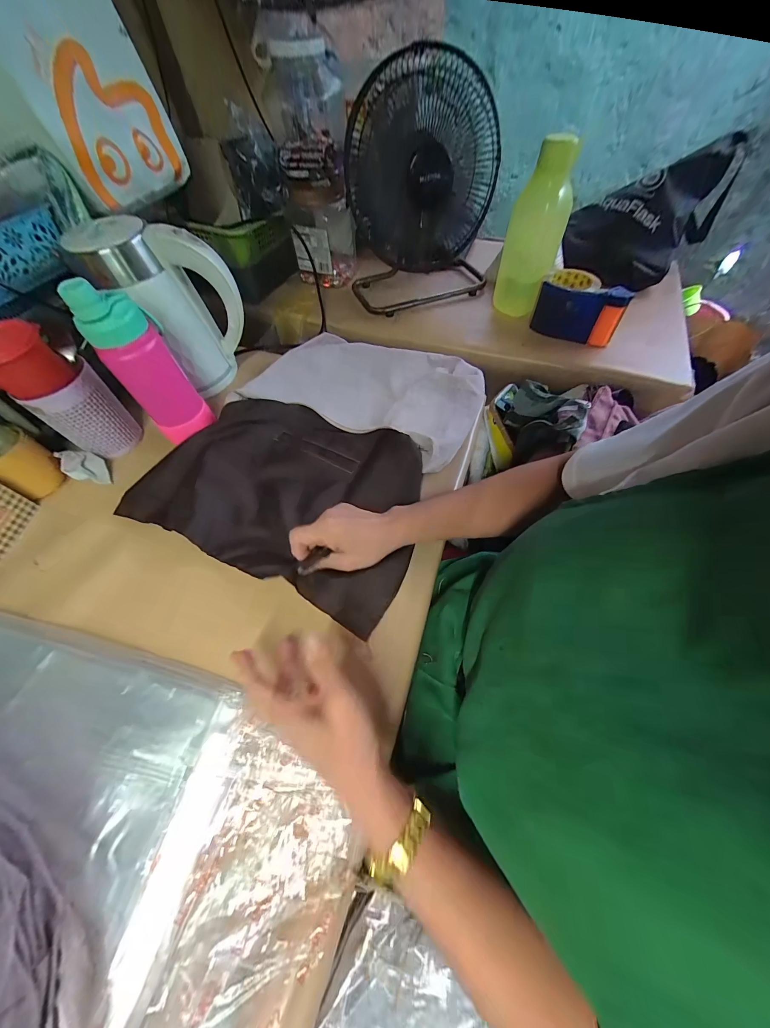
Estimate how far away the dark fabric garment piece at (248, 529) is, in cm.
43.6
